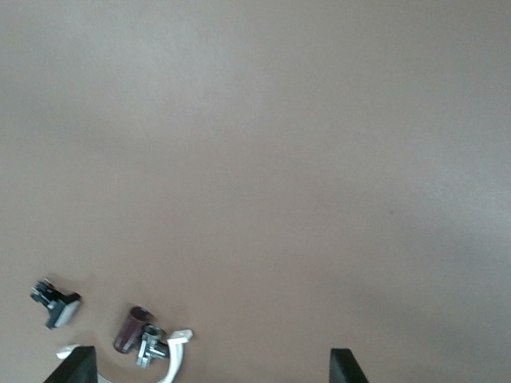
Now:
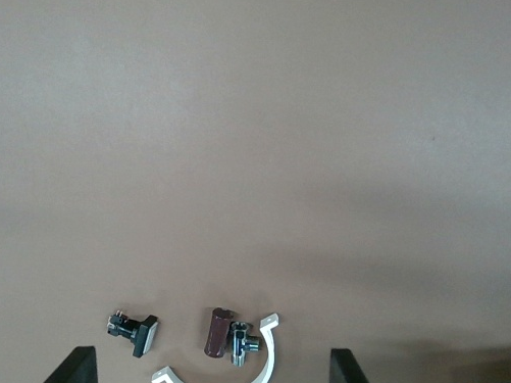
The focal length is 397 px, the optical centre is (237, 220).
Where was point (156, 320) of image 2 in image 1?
[78, 299]
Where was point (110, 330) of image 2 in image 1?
[33, 295]
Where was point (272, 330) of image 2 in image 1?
[183, 344]
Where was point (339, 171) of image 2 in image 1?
[288, 213]
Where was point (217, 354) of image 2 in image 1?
[123, 350]
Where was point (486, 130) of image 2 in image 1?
[446, 218]
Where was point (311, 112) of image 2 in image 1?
[276, 148]
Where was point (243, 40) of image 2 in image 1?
[228, 57]
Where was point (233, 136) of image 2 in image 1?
[194, 148]
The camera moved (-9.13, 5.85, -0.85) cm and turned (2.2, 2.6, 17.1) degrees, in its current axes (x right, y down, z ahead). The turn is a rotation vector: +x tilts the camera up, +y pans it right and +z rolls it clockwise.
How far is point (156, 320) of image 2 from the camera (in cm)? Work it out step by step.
Match in image 1: (78, 299)
Lens distortion: small
With the camera's turn undone = (78, 299) rotated by (-2.2, -2.6, -17.1) degrees = (89, 364)
Shift in x = 89 - 156 = -67 px
Pixels from centre = 89 - 237 = -148 px
Depth = (focal length * move right - pixels from centre * move ahead) / shift = (397 * (-9.13) - (-148) * (-0.85)) / (-67) = (-3624.61 - 125.8) / (-67) = -3750.41 / (-67) = 56.0 cm
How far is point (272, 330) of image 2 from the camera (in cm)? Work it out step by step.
Match in image 1: (183, 344)
Lens distortion: small
With the camera's turn undone = (183, 344) rotated by (-2.2, -2.6, -17.1) degrees = (206, 375)
Shift in x = 206 - 272 = -66 px
Pixels from centre = 206 - 237 = -31 px
Depth = (focal length * move right - pixels from centre * move ahead) / shift = (397 * (-9.13) - (-31) * (-0.85)) / (-66) = (-3624.61 - 26.35) / (-66) = -3650.96 / (-66) = 55.3 cm
